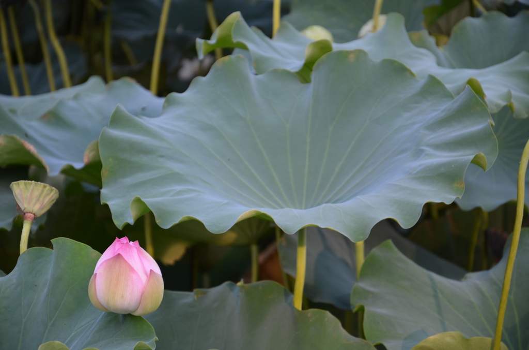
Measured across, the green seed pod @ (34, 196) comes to 6.0 cm.
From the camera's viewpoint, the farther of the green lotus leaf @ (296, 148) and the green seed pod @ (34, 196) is the green lotus leaf.
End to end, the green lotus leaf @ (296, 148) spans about 54.6 cm.
